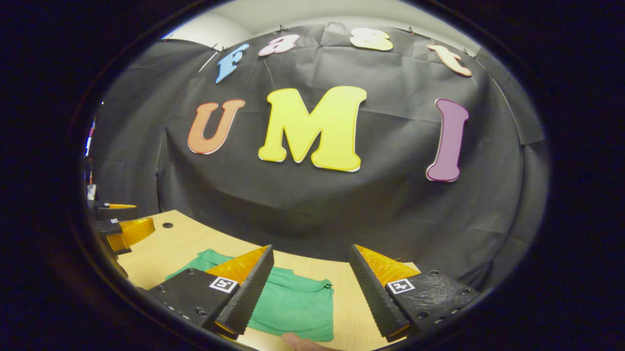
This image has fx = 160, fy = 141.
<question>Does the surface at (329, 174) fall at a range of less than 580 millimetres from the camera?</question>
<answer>yes</answer>
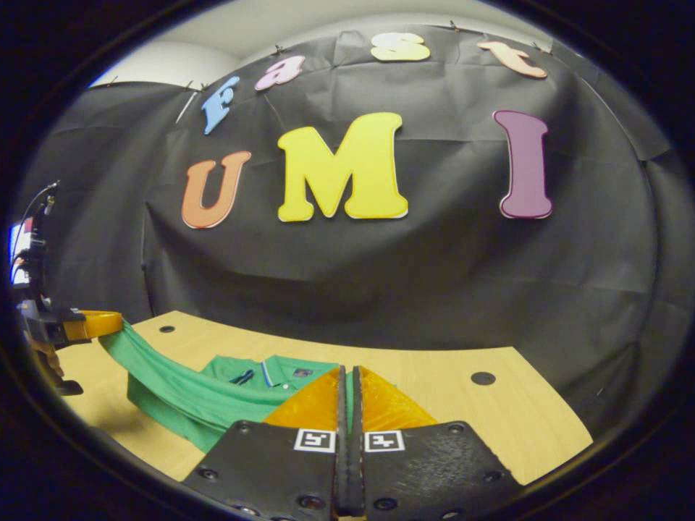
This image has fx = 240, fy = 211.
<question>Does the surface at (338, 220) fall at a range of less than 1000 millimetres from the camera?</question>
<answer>yes</answer>
